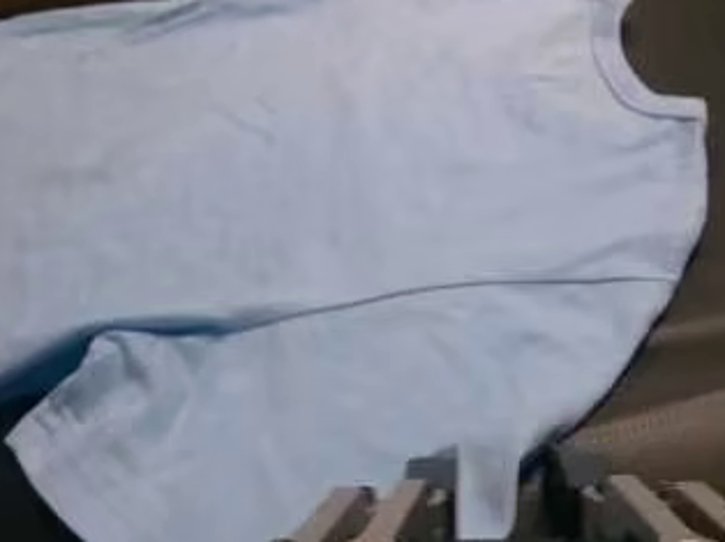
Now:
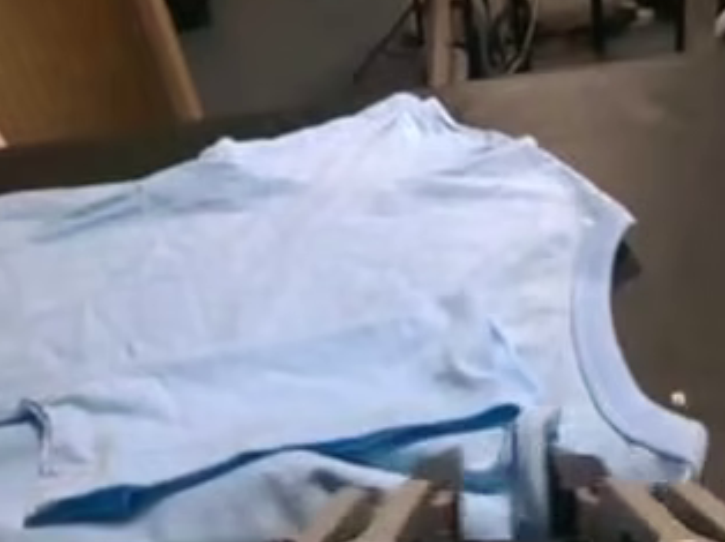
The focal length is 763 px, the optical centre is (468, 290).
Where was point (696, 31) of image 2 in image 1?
out of view
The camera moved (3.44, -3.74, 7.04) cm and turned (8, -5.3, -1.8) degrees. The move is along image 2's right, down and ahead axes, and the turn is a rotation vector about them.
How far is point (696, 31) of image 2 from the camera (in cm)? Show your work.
Same point in image 1: out of view, so can't triangulate
Estimated depth ≈ 161.3 cm
